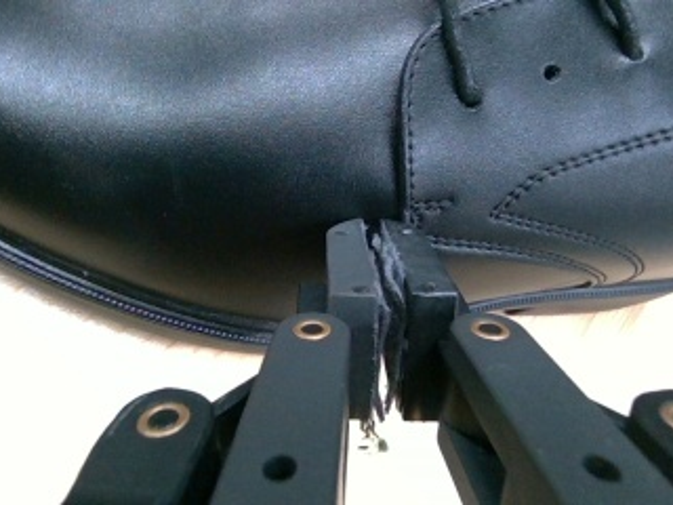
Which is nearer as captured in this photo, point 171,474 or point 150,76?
point 171,474

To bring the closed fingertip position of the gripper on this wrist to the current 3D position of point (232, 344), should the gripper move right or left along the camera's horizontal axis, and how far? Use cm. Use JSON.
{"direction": "left", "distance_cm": 3.5}

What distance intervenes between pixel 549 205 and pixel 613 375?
115 millimetres

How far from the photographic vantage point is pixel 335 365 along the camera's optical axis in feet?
0.212

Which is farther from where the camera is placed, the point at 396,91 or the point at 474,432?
the point at 396,91

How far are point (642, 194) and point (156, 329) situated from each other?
13.0cm

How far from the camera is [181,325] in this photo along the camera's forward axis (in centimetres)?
12.4

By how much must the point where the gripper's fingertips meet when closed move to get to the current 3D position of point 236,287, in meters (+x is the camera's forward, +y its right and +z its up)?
(0.005, -0.033, -0.002)

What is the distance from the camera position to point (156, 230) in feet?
0.357

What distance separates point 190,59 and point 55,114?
0.030 m

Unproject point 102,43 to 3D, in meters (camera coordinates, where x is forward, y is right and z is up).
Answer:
(0.091, -0.048, 0.043)

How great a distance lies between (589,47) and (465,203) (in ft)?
0.137

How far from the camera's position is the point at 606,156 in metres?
0.105

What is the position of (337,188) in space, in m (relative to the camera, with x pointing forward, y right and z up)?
(0.103, 0.000, 0.014)

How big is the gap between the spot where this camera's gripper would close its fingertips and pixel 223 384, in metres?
0.047

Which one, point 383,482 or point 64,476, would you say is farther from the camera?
point 383,482

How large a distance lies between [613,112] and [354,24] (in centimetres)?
6.1

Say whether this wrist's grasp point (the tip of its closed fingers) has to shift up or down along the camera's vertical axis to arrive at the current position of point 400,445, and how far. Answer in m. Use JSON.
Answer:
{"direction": "down", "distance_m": 0.053}

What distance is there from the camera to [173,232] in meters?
0.109

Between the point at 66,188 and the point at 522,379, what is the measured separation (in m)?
0.095

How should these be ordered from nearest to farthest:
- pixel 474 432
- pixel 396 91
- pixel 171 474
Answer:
pixel 171 474
pixel 474 432
pixel 396 91

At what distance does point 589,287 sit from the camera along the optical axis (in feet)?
0.520

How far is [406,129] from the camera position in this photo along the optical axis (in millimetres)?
99

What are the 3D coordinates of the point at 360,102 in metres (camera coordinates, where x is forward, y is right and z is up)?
(0.098, 0.005, 0.032)

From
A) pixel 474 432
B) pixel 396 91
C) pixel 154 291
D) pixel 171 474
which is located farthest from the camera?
pixel 154 291

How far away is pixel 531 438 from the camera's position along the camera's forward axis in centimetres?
5.3

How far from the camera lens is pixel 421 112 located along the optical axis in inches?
3.91
